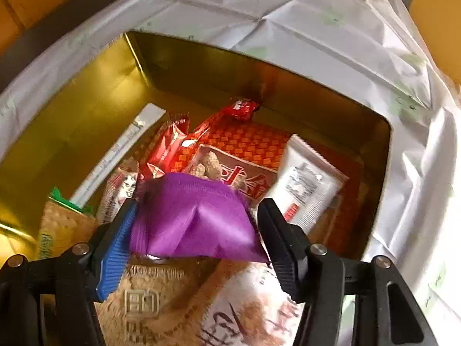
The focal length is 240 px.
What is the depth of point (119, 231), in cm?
8.6
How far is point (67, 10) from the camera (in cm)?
49.1
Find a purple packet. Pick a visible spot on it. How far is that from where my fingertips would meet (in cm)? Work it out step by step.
Where the fingertips would meet: pixel (200, 203), depth ≈ 12.9 cm
Purple packet: pixel (187, 215), depth ≈ 9.4 cm
Ahead = object depth − fingertip depth = 9.4 − 12.9 = -3.5 cm
Right of the fingertips ≈ -0.6 cm
Down from the fingertips ≈ -0.5 cm
Distance = √(ahead² + right² + down²) = √((-3.5)² + (-0.6)² + (-0.5)²) = 3.6 cm
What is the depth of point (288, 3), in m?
0.296
